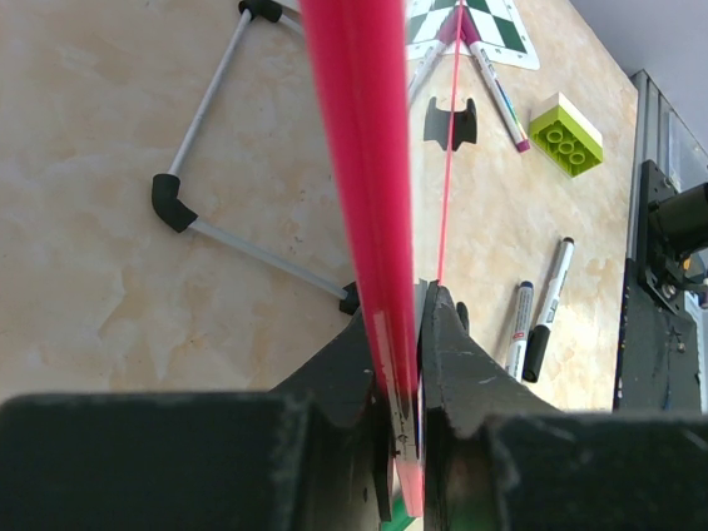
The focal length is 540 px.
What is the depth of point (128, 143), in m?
0.229
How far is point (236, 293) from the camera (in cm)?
23.5
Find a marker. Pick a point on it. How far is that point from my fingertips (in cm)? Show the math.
Where the fingertips would meet: at (403, 301), depth ~ 14.9 cm
Marker: at (470, 35), depth ~ 46.1 cm
Ahead = object depth - fingertip depth = 46.1 - 14.9 = 31.2 cm
Right of the fingertips ~ 5.7 cm
Down from the fingertips ~ -18.6 cm
Distance = sqrt(ahead**2 + right**2 + down**2) = sqrt(31.2**2 + 5.7**2 + (-18.6)**2) = 36.8 cm
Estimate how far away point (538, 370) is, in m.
0.341
